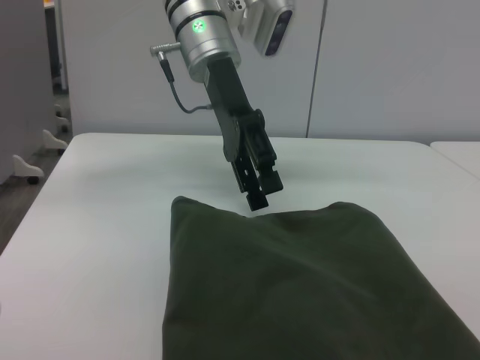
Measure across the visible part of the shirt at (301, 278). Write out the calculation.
True size ≈ 22.0 cm
Endpoints: (169, 278), (424, 278)
Apparent size = 424 - 169 = 255 px
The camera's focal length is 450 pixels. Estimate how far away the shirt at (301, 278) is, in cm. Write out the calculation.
Distance = focal length · true size / apparent size = 450 · 22.0 / 255 = 38.8 cm
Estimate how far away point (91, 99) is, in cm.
72.9
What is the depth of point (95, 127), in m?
0.750
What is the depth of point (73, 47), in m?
0.691
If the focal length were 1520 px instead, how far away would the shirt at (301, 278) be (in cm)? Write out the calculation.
Distance = focal length · true size / apparent size = 1520 · 22.0 / 255 = 131.1 cm
